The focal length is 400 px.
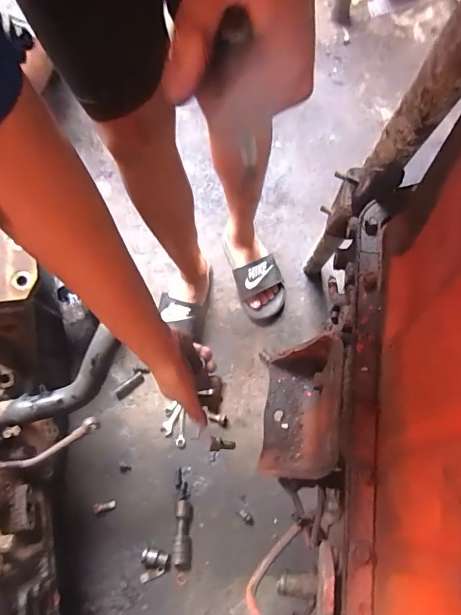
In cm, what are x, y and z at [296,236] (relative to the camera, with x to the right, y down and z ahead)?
(19.3, -18.6, 119.1)

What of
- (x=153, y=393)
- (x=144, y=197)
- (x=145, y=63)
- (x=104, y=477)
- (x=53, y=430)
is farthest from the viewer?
(x=153, y=393)

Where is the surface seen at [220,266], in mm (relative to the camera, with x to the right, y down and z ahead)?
(-26, -99, 1149)

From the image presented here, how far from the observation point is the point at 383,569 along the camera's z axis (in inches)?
12.31

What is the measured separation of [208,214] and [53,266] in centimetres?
91.2

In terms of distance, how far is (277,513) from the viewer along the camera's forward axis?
0.84 m

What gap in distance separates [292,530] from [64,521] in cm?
60.5

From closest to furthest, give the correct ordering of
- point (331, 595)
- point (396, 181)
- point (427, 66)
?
point (331, 595)
point (427, 66)
point (396, 181)

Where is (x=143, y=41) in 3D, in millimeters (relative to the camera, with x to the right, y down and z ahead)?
(-106, -321, 571)

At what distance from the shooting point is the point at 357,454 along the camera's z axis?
1.227 feet

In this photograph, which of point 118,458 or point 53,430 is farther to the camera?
point 118,458

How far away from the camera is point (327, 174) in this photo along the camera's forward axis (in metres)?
1.32

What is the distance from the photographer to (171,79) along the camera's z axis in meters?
0.23

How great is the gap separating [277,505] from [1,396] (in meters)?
0.60

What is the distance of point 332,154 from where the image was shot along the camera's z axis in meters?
1.35

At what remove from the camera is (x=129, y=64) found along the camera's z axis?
0.57 m

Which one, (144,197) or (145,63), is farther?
(144,197)

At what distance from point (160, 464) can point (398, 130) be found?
0.80 metres

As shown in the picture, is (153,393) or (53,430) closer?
(53,430)

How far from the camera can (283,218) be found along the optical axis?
120.9 cm

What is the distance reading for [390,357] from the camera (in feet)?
1.24

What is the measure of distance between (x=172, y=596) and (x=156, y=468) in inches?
10.96

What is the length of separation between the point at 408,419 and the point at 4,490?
0.63 meters
